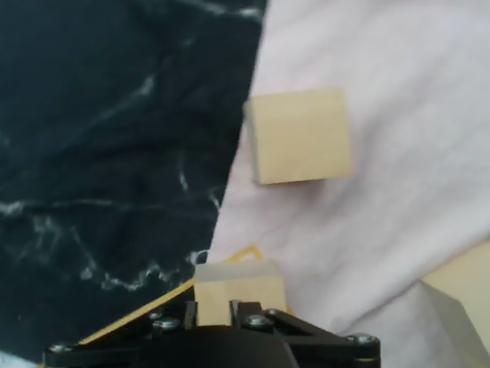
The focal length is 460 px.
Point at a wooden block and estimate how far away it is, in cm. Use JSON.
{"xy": [296, 121], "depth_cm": 30.1}
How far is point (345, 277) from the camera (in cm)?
36.3
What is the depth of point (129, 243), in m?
0.356
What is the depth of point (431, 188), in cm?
36.4
